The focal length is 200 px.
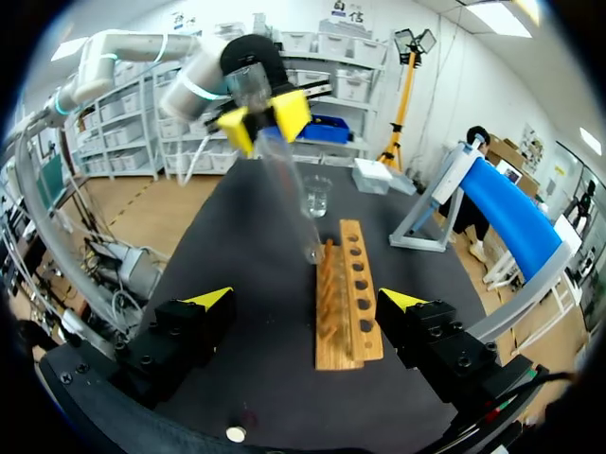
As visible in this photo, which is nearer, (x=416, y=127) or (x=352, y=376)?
(x=352, y=376)

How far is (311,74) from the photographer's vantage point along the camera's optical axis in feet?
4.586

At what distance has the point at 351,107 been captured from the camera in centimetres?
203.6

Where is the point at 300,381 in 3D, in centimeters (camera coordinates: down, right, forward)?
(21.9, -0.9, 20.8)

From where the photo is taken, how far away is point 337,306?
11.64 inches

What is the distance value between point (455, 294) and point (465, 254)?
175.8 centimetres

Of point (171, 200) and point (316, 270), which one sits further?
point (171, 200)

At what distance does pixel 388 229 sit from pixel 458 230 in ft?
5.581

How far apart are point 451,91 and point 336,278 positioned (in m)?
2.882

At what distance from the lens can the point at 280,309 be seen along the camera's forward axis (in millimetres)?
298

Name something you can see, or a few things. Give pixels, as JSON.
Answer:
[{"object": "test tube", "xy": [280, 180]}]

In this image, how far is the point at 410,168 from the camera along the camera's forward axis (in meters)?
2.423

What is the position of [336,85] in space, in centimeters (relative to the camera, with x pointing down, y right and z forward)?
(-121.9, 26.7, 148.8)

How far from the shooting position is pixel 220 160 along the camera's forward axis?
189.1 cm

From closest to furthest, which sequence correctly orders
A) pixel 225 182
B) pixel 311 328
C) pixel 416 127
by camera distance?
pixel 311 328 → pixel 225 182 → pixel 416 127

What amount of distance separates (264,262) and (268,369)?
0.201 meters

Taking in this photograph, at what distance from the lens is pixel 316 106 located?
2.054 metres

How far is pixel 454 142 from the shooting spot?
83.06 inches
